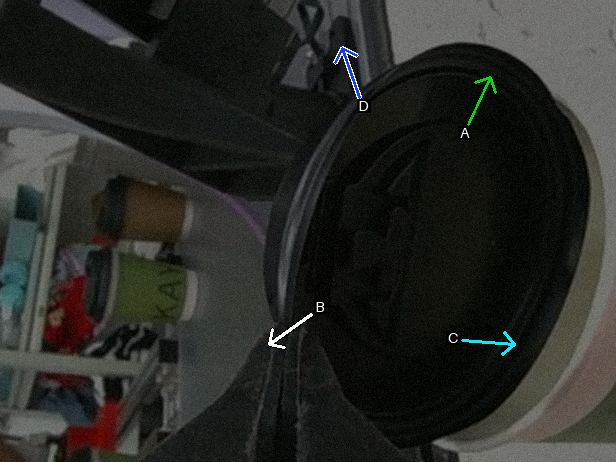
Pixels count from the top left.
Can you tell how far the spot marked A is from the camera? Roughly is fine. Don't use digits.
One hundred fifty millimetres
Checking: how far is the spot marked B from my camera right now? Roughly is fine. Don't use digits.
One hundred thirty-four millimetres
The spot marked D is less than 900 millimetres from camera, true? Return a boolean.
True
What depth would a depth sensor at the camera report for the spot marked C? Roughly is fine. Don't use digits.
One hundred fifty-two millimetres
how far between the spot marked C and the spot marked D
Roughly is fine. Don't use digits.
Four hundred thirty-eight millimetres
